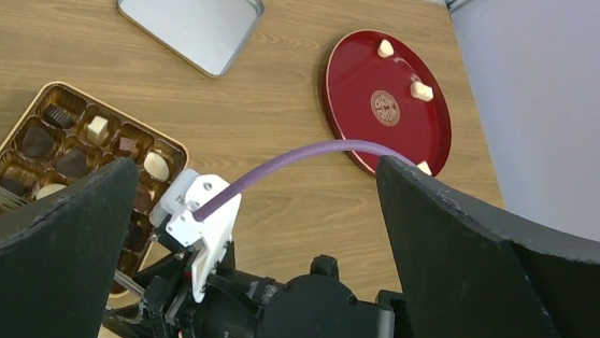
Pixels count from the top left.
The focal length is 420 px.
Q1. The dark chocolate located at 56,116 sits on which side of the fingers, left or right? Reply in plain English.
A1. Left, judging by the image.

Q2. Tell me how much farther the gripper must advance to line up with the dark chocolate located at 56,116. Reply in plain English.
A2. Around 21.5 centimeters forward.

